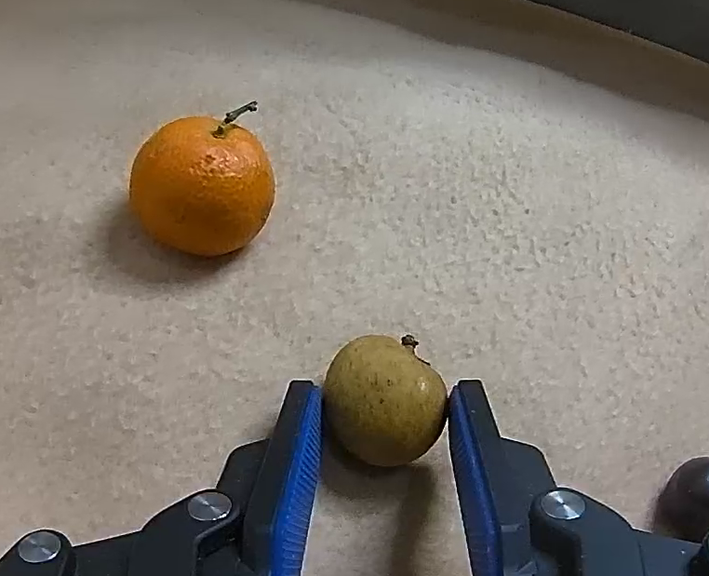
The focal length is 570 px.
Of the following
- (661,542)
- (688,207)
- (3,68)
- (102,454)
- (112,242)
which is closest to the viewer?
(661,542)

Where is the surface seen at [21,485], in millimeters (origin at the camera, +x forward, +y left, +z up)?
(101, 70, -42)

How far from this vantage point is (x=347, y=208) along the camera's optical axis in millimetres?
163

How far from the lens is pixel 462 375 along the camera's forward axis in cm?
14.1

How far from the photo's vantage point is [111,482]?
107 millimetres

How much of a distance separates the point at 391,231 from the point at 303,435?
3.02 inches

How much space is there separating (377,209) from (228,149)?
5.1 cm

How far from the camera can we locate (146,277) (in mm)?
136

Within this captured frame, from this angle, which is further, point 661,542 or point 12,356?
point 12,356

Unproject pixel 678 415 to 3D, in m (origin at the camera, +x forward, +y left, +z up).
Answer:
(0.148, -0.095, -0.039)

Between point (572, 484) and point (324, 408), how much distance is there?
6.5cm

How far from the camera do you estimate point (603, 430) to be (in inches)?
5.52

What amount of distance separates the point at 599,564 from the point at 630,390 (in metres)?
0.098

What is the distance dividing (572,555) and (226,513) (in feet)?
0.163

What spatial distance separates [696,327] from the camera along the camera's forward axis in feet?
0.555

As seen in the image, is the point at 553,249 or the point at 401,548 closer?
the point at 401,548

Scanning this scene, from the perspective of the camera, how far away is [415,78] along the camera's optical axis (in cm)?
20.3

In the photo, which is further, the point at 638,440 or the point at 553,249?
the point at 553,249

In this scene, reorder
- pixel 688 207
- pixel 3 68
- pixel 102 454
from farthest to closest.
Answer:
pixel 688 207
pixel 3 68
pixel 102 454

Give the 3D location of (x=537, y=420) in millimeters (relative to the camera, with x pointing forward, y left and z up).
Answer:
(138, -46, -34)

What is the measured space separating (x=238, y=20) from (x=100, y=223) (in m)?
0.107

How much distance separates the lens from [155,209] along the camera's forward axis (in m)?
0.129

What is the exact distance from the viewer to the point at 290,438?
9.9 centimetres
